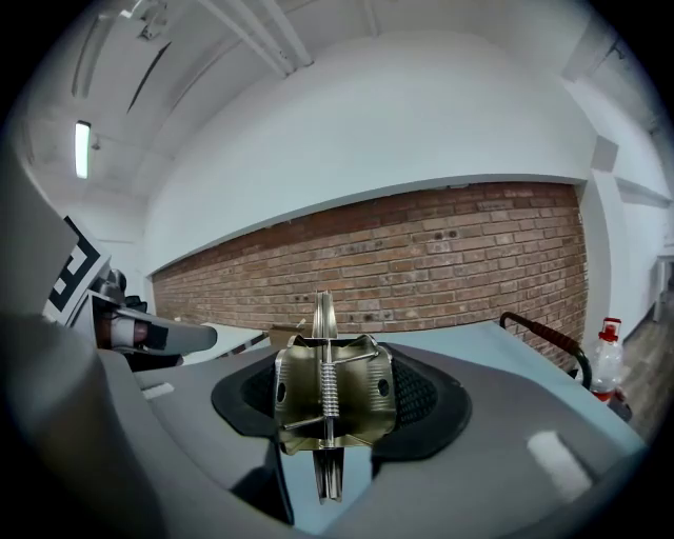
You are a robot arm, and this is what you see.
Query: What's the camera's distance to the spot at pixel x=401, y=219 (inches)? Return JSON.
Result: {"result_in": 28.0}
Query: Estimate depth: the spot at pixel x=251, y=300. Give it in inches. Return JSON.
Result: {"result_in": 40.1}
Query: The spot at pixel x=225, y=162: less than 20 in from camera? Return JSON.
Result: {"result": false}
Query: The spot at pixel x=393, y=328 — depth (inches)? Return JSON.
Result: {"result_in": 28.6}
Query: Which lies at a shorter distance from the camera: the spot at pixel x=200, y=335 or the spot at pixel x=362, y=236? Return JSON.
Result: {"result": "spot at pixel x=200, y=335"}
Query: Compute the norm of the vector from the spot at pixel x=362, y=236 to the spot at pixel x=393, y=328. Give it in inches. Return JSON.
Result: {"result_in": 19.0}
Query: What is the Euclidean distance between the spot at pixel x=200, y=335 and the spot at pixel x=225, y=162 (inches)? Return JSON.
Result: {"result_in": 55.4}
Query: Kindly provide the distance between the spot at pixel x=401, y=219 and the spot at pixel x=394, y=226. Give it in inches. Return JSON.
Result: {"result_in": 2.0}
